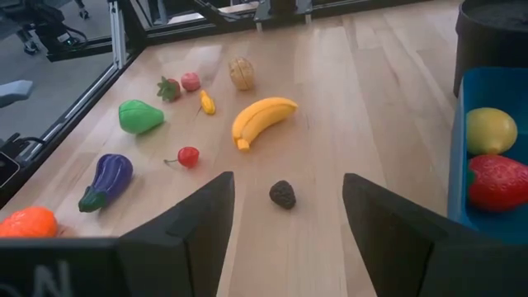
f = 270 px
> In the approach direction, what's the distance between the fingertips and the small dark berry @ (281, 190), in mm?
131 millimeters.
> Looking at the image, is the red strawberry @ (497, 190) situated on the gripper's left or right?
Right.
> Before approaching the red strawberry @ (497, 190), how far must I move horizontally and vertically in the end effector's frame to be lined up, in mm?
Right by 166 millimeters / down by 45 millimeters.
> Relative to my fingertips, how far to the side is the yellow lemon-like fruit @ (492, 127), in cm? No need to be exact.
Right by 19 centimeters.
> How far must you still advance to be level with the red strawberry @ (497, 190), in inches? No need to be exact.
3 inches.
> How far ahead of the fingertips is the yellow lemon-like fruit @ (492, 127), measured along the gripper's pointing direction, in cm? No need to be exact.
13 centimeters.
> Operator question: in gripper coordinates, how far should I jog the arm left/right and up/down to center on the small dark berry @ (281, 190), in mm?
Right by 7 millimeters / down by 74 millimeters.
